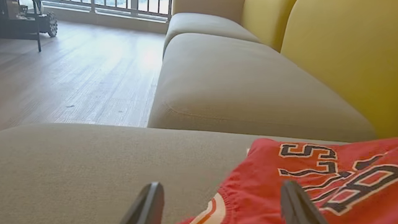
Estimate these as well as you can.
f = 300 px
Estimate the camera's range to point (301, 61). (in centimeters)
139.8 centimetres
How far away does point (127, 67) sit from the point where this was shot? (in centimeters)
229.3 centimetres
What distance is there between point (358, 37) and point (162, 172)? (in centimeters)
88.2 centimetres
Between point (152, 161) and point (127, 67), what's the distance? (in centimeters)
199.8 centimetres
